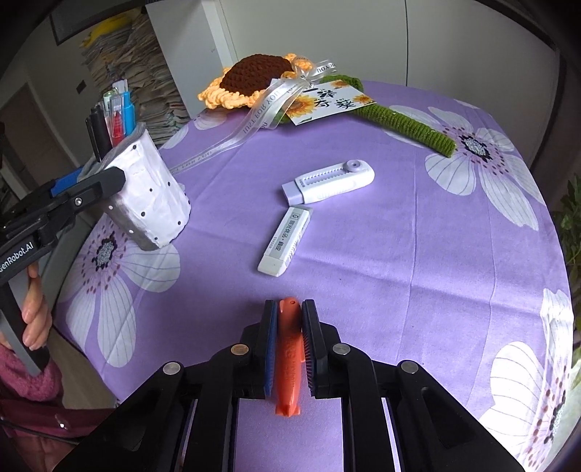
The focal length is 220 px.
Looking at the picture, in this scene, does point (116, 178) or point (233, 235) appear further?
point (233, 235)

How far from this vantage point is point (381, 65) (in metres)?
0.425

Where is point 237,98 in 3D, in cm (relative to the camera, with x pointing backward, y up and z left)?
(-27.6, 22.5, 7.7)

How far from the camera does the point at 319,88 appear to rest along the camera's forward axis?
0.248m

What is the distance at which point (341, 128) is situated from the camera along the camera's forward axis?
0.239 meters

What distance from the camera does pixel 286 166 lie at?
0.211 meters

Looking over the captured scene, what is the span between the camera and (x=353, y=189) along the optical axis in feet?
0.587

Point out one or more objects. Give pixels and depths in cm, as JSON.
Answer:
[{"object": "crochet sunflower", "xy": [253, 77], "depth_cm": 26.7}, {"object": "orange marker-like stick", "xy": [288, 363], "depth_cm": 10.5}, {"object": "green stem", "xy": [418, 126], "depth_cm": 19.2}, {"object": "purple flowered tablecloth", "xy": [399, 255], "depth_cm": 14.0}, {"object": "cup", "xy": [151, 204], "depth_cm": 15.2}, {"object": "white slide-type eraser case", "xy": [329, 181], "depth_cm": 17.0}]

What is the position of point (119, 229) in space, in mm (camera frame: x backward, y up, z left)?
(-210, 22, 201)

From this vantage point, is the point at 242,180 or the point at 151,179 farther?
the point at 242,180

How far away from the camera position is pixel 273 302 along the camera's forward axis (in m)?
0.117

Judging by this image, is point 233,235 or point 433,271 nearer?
point 433,271

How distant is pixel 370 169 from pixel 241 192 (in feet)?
0.383

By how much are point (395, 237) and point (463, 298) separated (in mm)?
67

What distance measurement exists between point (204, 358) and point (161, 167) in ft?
0.486

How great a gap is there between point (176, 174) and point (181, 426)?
0.268m

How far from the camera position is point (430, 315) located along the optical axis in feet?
0.375
